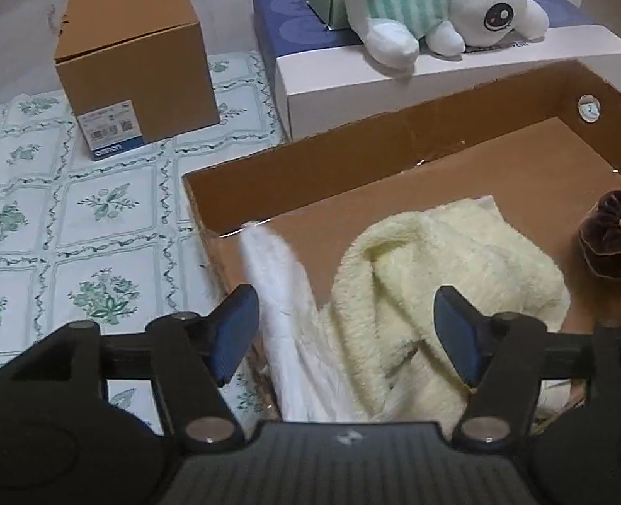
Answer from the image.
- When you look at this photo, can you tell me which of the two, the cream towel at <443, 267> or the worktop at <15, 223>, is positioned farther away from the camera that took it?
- The worktop.
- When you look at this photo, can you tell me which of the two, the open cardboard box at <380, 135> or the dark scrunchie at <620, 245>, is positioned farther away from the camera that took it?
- The open cardboard box.
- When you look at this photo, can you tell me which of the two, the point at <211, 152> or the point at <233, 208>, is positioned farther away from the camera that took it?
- The point at <211, 152>.
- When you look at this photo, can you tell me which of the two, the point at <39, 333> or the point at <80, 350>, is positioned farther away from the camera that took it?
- The point at <39, 333>.
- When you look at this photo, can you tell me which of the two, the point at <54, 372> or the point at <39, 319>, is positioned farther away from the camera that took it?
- The point at <39, 319>.
